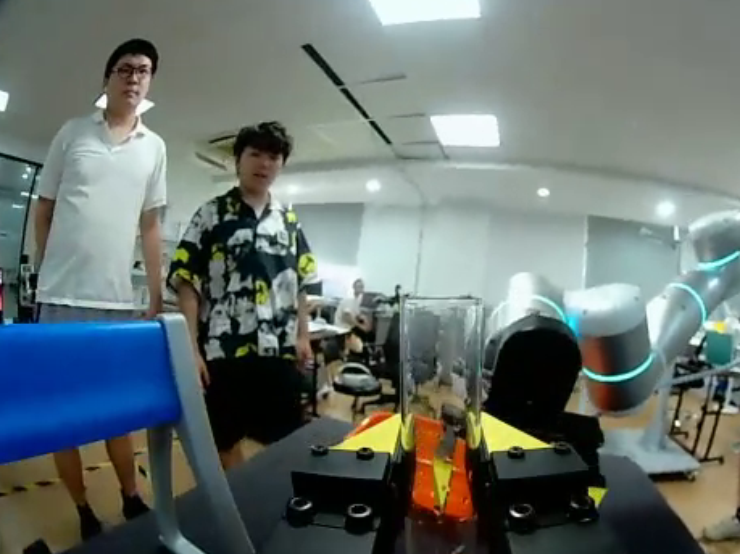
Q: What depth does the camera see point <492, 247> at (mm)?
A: 5036 millimetres.
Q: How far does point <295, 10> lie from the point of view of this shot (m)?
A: 1.577 metres.
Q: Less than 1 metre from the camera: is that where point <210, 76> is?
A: No.
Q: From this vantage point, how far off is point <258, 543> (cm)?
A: 29.5 centimetres.
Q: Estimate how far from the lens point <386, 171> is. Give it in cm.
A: 414.0 centimetres.
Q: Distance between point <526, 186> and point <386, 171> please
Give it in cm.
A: 177.7 centimetres.
